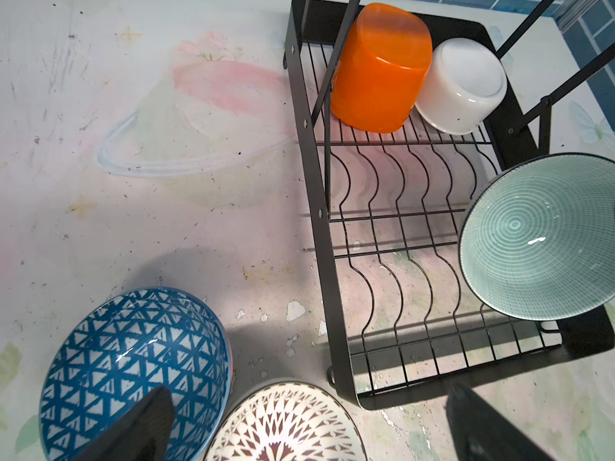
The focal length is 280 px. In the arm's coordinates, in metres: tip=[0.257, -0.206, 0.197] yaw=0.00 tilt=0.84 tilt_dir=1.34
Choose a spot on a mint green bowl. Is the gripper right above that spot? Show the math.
Mint green bowl: pixel (549, 255)
Where the gripper would land: (260, 355)
Offset right in the image ≈ 0.214 m
Offset up in the image ≈ 0.071 m
Image right, in the arm's axes = (cos(yaw), sin(yaw)) = (cos(0.00), sin(0.00)) = (1.000, 0.000)
Image up, in the arm's axes = (-sin(yaw), cos(yaw)) = (0.000, 1.000)
Move = offset right × image right + offset up × image up = 0.214 × (1.000, 0.000) + 0.071 × (0.000, 1.000) = (0.214, 0.071) m
Goal = tip + move = (0.257, -0.206) + (0.214, 0.071) = (0.471, -0.135) m
Distance to move = √(0.214² + 0.071²) = 0.225 m
Lined up (within 0.02 m)? 0.225 ≥ 0.02, so no
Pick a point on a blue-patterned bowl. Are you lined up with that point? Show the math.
Blue-patterned bowl: pixel (152, 340)
Where the gripper would land: (260, 355)
Offset right in the image ≈ -0.091 m
Offset up in the image ≈ 0.013 m
Image right, in the arm's axes = (cos(yaw), sin(yaw)) = (cos(0.00), sin(0.00)) = (1.000, 0.000)
Image up, in the arm's axes = (-sin(yaw), cos(yaw)) = (0.000, 1.000)
Move = offset right × image right + offset up × image up = -0.091 × (1.000, 0.000) + 0.013 × (0.000, 1.000) = (-0.091, 0.013) m
Goal = tip + move = (0.257, -0.206) + (-0.091, 0.013) = (0.166, -0.193) m
Distance to move = √((-0.091)² + 0.013²) = 0.092 m
Lined up (within 0.02 m)? 0.092 ≥ 0.02, so no
